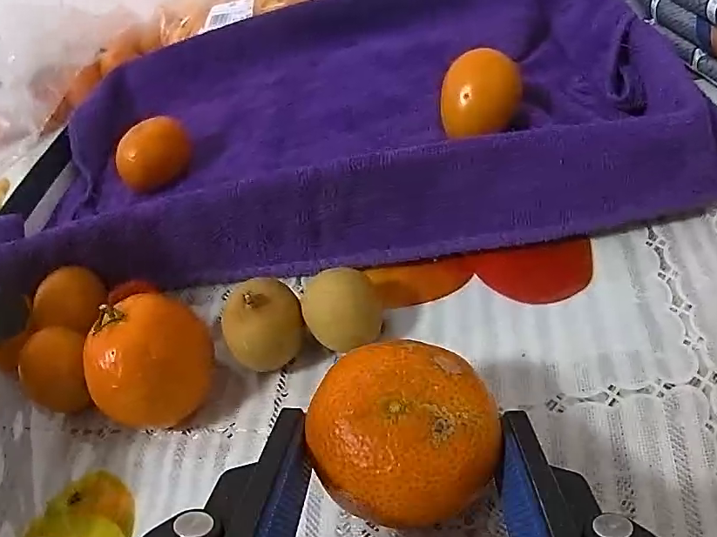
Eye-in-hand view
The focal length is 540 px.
the smooth oval orange fruit at (404, 439) est. width (centimetres): 4
measured depth of the smooth oval orange fruit at (404, 439) (centimetres): 10
